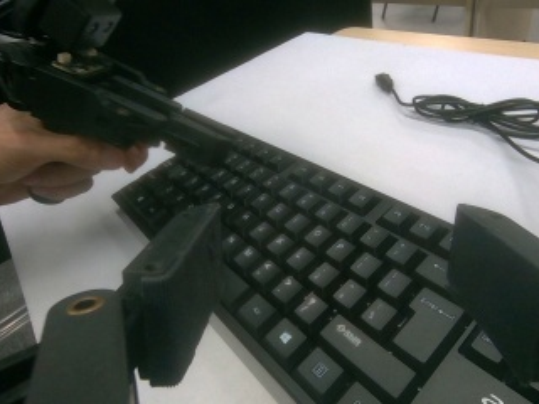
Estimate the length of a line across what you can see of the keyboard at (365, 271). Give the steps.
Real size ≈ 12.5 cm
Endpoints: (263, 364), (429, 214)
Size in the image = √((429 - 263)² + (364 - 214)²) = 224 px
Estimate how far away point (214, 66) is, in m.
0.674
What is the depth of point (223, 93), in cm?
47.6
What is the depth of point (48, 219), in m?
0.336
